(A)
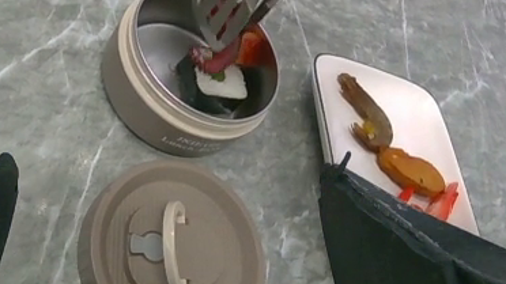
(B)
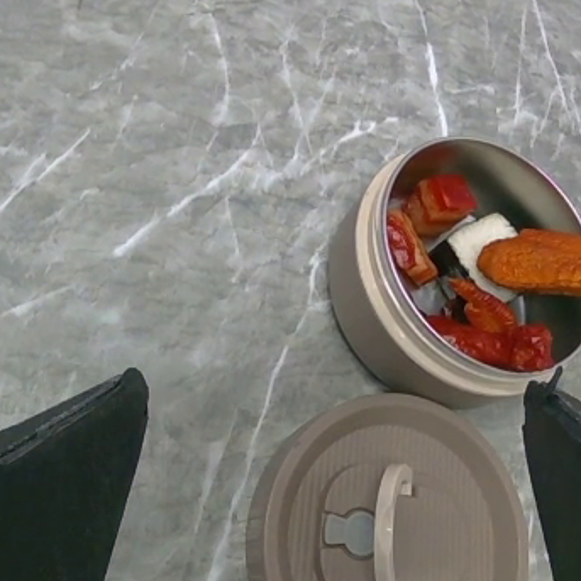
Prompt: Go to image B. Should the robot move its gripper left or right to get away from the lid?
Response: left

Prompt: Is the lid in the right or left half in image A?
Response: left

